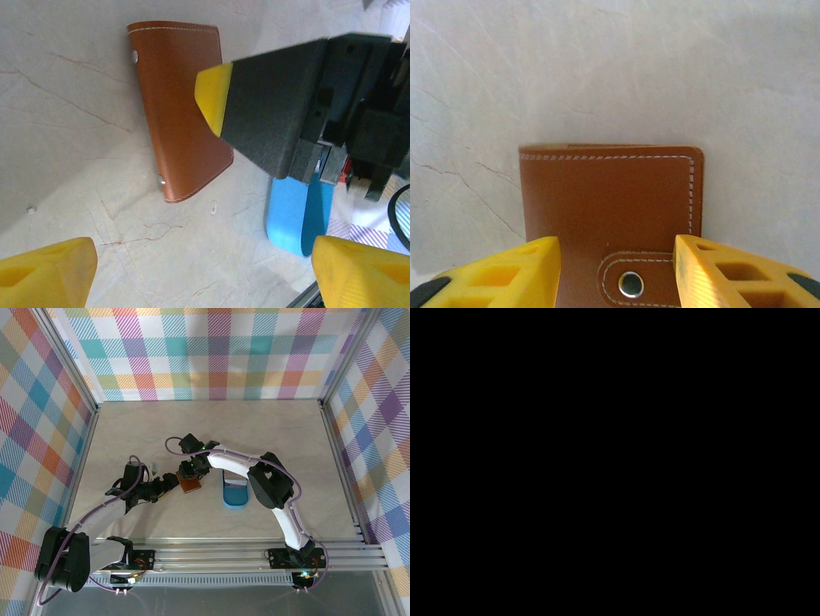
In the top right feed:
Of the card holder located at (x=608, y=205) and pixel (x=515, y=205), the camera is closer to the card holder located at (x=608, y=205).
Relative to the camera, pixel (x=788, y=65) sits at a depth of 86 mm.
The distance from pixel (x=672, y=82) to the card holder located at (x=608, y=205) is 54 mm.
The depth of pixel (x=672, y=82) is 98 mm.
Measured in 3D, the distance from pixel (x=733, y=130) to pixel (x=602, y=50) is 61 mm.
The depth of pixel (x=602, y=50) is 104 mm.
